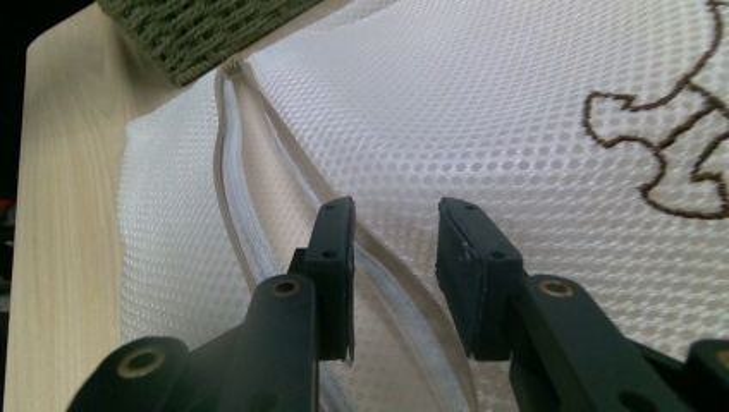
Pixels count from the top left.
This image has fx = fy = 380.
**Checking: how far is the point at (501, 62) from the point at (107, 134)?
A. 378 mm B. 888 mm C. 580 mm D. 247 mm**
D

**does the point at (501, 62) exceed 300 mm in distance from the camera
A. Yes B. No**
B

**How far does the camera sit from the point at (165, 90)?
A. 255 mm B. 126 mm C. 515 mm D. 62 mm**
A

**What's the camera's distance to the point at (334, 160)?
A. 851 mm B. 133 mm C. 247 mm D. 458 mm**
B

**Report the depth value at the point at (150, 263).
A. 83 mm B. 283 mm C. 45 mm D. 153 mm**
D

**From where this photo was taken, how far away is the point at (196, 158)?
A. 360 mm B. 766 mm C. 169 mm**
C

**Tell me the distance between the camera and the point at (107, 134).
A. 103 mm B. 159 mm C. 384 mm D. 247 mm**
D

